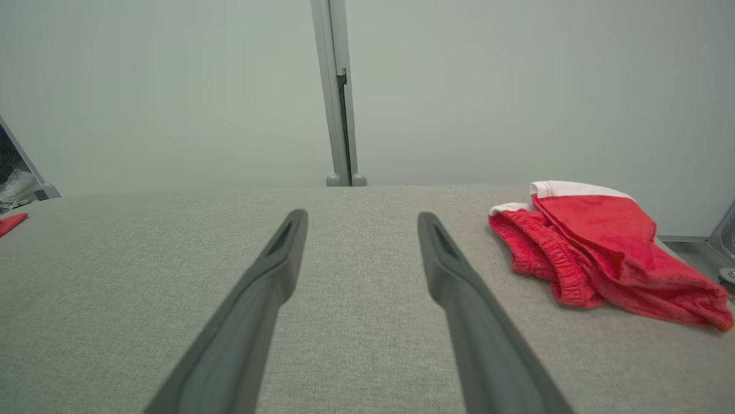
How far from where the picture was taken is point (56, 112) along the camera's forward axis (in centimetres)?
72.7

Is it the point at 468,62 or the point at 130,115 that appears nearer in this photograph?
the point at 468,62

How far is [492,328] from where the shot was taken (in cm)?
6.5

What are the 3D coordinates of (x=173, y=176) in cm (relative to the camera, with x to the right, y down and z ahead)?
(-55.9, -7.9, 79.9)

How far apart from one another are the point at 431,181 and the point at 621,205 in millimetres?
454

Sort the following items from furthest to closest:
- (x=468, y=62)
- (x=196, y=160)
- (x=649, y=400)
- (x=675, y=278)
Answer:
(x=196, y=160) > (x=468, y=62) > (x=675, y=278) > (x=649, y=400)

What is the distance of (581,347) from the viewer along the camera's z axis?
0.210 meters

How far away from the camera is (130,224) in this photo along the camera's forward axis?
390mm

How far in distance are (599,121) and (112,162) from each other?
4.176 feet

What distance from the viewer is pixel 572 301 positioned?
8.97 inches

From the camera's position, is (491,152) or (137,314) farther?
(491,152)

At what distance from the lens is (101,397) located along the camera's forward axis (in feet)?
0.636

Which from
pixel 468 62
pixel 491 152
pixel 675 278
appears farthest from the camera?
pixel 491 152

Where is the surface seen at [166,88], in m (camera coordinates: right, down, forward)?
(-0.488, -0.281, 0.667)

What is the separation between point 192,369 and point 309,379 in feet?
0.572

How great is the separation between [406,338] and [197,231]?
0.297 metres

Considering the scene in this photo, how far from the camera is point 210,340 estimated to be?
0.059m

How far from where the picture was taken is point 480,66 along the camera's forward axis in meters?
0.574

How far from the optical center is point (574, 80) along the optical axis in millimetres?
566

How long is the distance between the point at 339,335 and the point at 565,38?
66.6 cm

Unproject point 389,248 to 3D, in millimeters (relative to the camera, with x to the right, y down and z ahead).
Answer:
(25, 49, 309)

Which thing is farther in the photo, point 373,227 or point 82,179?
point 82,179

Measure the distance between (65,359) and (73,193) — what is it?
978 mm
